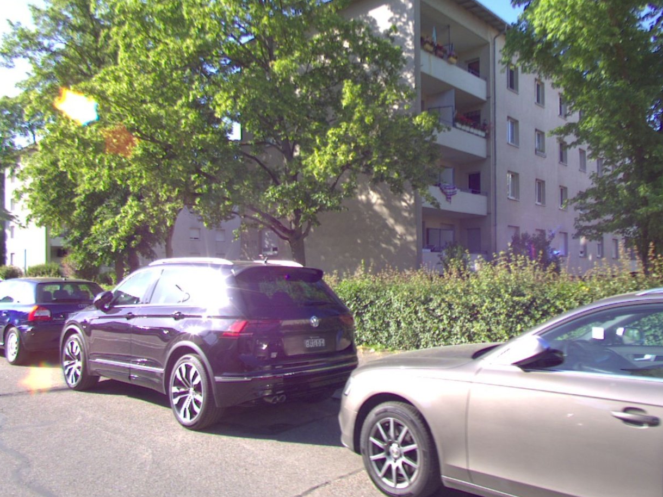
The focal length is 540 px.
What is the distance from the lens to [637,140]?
640 inches

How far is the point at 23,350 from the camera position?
9028 millimetres

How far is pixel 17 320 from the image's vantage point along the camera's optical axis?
8.97 m

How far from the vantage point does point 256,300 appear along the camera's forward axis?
16.9 ft

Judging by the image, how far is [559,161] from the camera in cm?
3204

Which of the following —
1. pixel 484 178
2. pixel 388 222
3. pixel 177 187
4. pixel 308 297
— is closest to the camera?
pixel 308 297

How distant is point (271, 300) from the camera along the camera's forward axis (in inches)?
203

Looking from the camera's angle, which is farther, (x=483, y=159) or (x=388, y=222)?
(x=483, y=159)

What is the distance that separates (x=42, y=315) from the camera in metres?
9.01

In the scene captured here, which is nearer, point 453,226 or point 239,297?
point 239,297

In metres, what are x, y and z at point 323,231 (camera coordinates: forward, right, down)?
(25.26, -0.32, -0.76)

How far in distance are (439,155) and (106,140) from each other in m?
9.39

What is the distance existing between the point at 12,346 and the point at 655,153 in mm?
17372

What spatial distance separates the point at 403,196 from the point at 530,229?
1067cm

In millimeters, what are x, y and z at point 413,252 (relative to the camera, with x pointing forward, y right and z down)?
(21568, 3302, 136)

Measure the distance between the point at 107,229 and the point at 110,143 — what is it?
38.1 ft

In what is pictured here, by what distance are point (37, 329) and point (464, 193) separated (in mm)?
19474

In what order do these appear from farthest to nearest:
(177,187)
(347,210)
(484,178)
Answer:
(484,178) > (347,210) > (177,187)

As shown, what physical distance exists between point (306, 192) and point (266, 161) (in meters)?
6.37

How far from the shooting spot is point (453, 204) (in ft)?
78.4

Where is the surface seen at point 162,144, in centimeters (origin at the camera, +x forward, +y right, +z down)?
(1788, -539, -326)

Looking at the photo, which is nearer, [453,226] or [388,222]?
[388,222]

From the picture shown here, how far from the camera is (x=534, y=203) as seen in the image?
2952 centimetres
